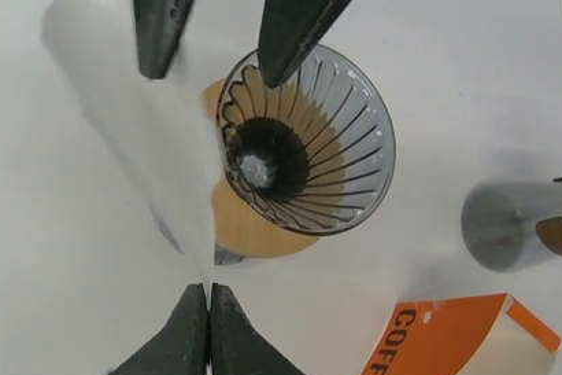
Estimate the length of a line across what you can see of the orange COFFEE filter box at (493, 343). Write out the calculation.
Physical size ≈ 13.9 cm
Endpoints: (378, 345), (559, 343)
Size in pixels = √((559 − 378)² + (345 − 343)²) = 181 px
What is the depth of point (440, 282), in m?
0.507
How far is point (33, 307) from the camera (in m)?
0.381
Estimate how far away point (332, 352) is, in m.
0.457
